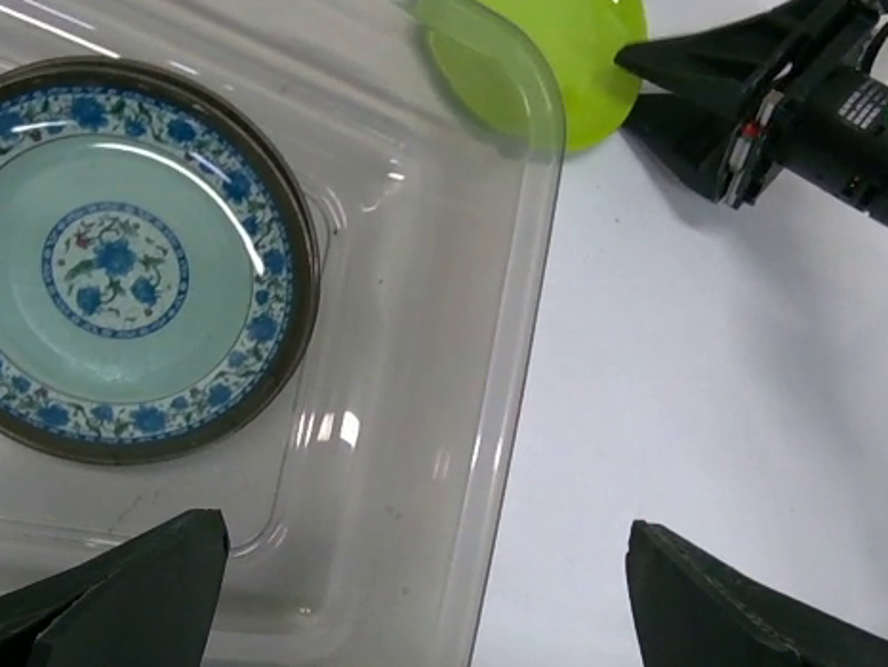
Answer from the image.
Would the blue-flowered plate at (101, 248) appear on the left or right if this photo were shown unmirrored?
(A) right
(B) left
Answer:
B
With the gripper at the image centre, which of its sides is less likely to bump the blue-flowered plate at (101, 248), right or left?
(A) right
(B) left
Answer:
A
